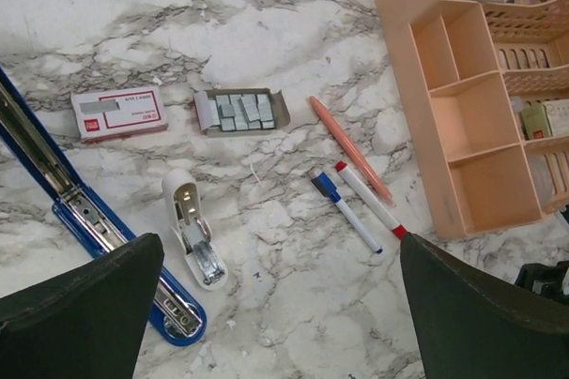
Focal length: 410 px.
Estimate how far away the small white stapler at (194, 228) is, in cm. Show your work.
True size ≈ 3.2 cm
Opposite edges: (171, 237), (208, 224)
Apparent size = √((208 - 171)² + (237 - 224)²) = 39 px
Depth = focal length × true size / apparent size = 410 × 3.2 / 39 = 33.6 cm
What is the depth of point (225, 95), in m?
0.38
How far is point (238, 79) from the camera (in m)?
0.40
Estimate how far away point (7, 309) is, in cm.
7.9
